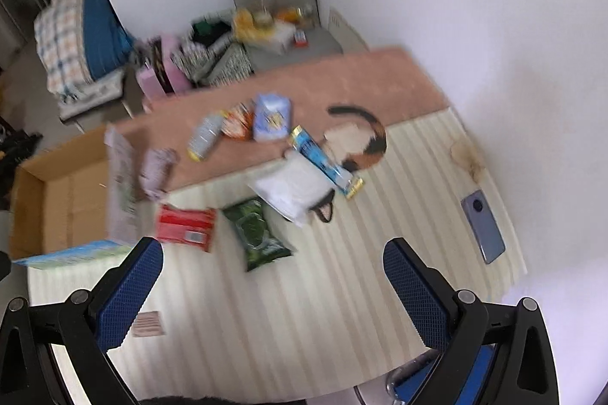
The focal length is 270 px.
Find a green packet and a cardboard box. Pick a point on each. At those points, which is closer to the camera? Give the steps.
Green packet: at (261, 247), depth ≈ 42.4 cm
Cardboard box: at (61, 187), depth ≈ 52.5 cm
Compare the depths: 42.4 < 52.5
Answer: green packet
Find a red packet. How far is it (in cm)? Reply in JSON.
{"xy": [190, 227], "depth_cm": 45.7}
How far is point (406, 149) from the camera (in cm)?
52.3
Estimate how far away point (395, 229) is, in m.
0.45
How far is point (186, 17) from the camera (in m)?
1.12
